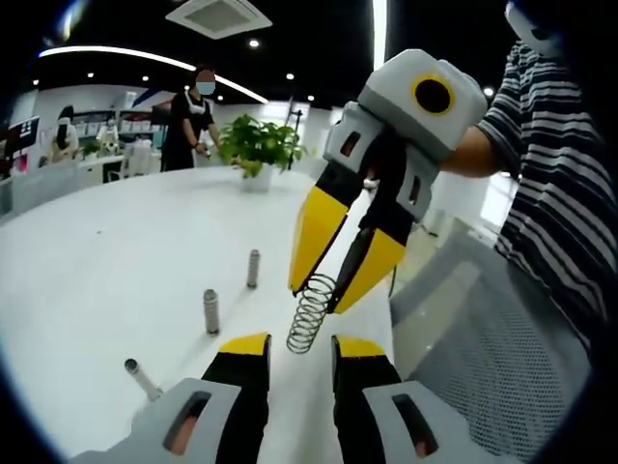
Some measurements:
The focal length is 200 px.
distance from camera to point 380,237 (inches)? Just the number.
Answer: 3.8
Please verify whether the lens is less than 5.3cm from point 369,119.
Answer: no
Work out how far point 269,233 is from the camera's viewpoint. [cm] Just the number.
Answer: 46.9
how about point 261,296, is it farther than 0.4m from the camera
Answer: no
